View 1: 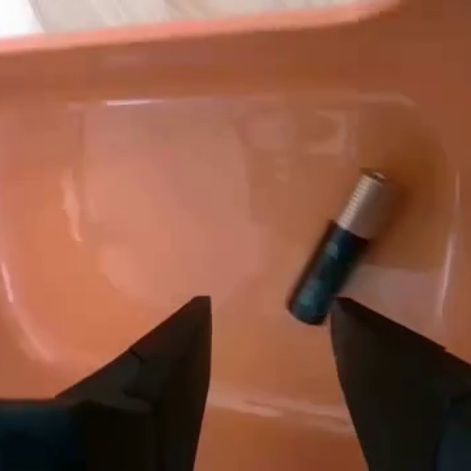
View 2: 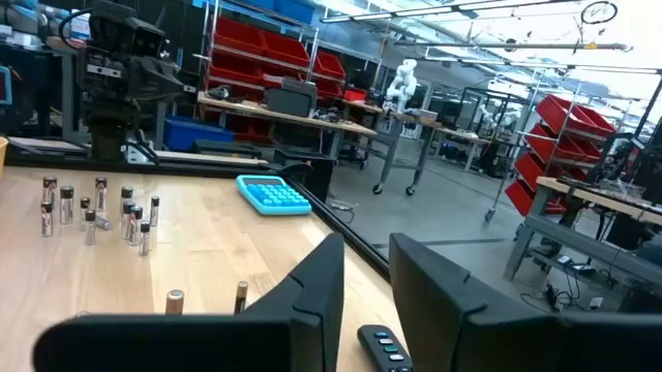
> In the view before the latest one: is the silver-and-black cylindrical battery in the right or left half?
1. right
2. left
1.
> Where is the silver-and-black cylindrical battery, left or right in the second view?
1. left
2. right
1.
